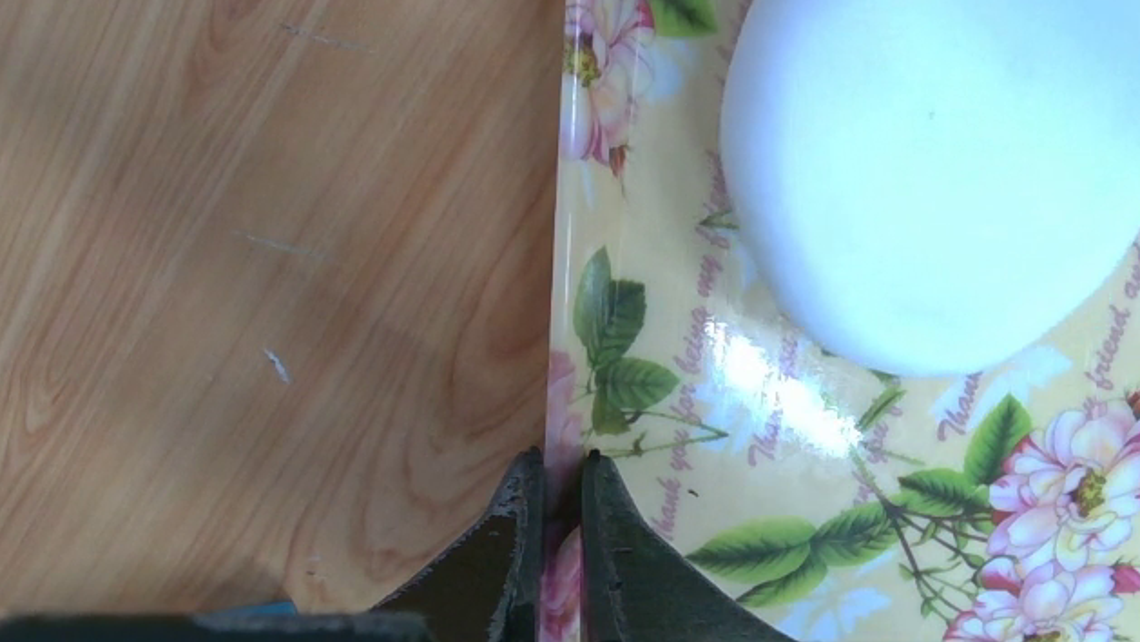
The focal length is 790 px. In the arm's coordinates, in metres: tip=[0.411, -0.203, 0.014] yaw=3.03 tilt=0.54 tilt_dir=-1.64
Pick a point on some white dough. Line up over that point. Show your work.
White dough: at (972, 87)
Going straight down, the gripper lands at: (565, 463)
Error right in the image ≈ 0.055 m
Error up in the image ≈ 0.070 m
Image right, in the arm's axes = (cos(yaw), sin(yaw)) = (cos(3.03), sin(3.03)) = (-0.994, 0.111)
Image up, in the arm's axes = (-sin(yaw), cos(yaw)) = (-0.111, -0.994)
Move = error right × image right + error up × image up = 0.055 × (-0.994, 0.111) + 0.070 × (-0.111, -0.994) = (-0.062, -0.063) m
Goal = tip + move = (0.411, -0.203) + (-0.062, -0.063) = (0.349, -0.266) m
Distance to move = √((-0.062)² + (-0.063)²) = 0.088 m
Lined up already (within 0.02 m)? 0.088 ≥ 0.02, so no
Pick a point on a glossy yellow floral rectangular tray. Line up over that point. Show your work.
Glossy yellow floral rectangular tray: at (1099, 474)
Going straight down, the gripper lands at: (565, 463)
Error right in the image ≈ 0.105 m
Error up in the image ≈ 0.000 m
Image right, in the arm's axes = (cos(yaw), sin(yaw)) = (cos(3.03), sin(3.03)) = (-0.994, 0.111)
Image up, in the arm's axes = (-sin(yaw), cos(yaw)) = (-0.111, -0.994)
Move = error right × image right + error up × image up = 0.105 × (-0.994, 0.111) + 0.000 × (-0.111, -0.994) = (-0.104, 0.012) m
Goal = tip + move = (0.411, -0.203) + (-0.104, 0.012) = (0.307, -0.191) m
Distance to move = √((-0.104)² + 0.012²) = 0.105 m
Lined up already (within 0.02 m)? 0.105 ≥ 0.02, so no
